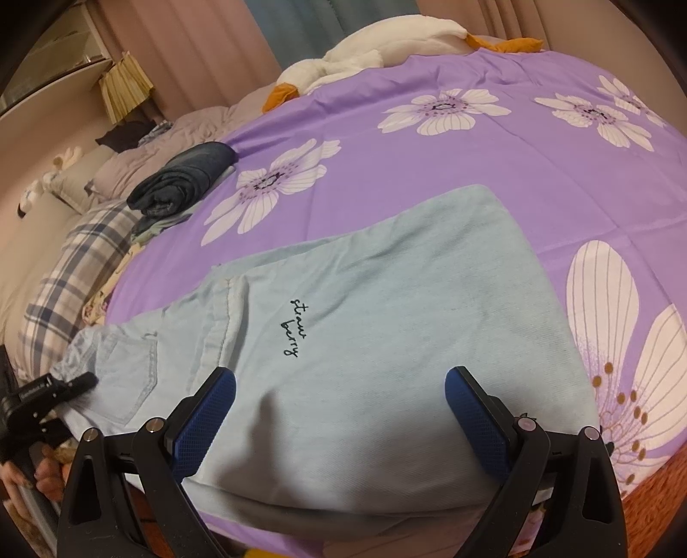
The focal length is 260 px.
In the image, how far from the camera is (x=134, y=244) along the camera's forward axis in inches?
20.53

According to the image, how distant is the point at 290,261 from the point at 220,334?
69 millimetres

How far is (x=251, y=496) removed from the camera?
0.333ft

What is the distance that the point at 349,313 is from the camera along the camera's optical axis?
146mm

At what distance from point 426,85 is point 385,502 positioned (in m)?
0.648

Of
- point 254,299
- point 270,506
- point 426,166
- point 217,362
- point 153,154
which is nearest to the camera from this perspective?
point 270,506

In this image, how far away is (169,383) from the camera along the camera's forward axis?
17.7 centimetres

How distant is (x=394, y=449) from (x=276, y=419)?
0.211 ft

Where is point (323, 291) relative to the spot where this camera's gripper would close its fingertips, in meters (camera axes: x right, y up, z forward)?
(-0.012, 0.039, 0.027)

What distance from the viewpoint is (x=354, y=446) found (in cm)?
10.7

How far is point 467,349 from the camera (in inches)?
4.43

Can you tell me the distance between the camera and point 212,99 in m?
1.051

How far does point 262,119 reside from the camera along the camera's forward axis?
0.520 meters

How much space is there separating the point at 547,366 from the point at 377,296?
0.097 m

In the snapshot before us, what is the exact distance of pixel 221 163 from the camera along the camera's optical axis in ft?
1.601

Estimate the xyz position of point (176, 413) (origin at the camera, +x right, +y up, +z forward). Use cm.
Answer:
(-5.6, -4.0, 7.0)

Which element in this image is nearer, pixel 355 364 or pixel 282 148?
pixel 355 364

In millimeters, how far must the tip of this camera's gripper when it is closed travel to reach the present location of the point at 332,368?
9

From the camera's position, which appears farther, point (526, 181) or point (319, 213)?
point (319, 213)

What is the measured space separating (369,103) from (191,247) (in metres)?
0.454

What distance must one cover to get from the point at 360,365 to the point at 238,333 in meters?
0.084

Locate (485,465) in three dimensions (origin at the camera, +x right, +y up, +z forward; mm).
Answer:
(49, -58, 67)

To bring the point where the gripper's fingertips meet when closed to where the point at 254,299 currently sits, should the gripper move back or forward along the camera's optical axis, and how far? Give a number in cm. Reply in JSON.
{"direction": "forward", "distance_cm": 4.2}

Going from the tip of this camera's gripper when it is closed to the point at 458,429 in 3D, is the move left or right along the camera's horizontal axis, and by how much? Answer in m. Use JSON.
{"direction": "right", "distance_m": 0.050}

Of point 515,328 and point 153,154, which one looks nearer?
point 515,328

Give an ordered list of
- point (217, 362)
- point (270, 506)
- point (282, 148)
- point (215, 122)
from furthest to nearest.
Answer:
1. point (215, 122)
2. point (282, 148)
3. point (217, 362)
4. point (270, 506)

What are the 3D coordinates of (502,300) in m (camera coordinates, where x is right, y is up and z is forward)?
(0.079, -0.003, 0.114)
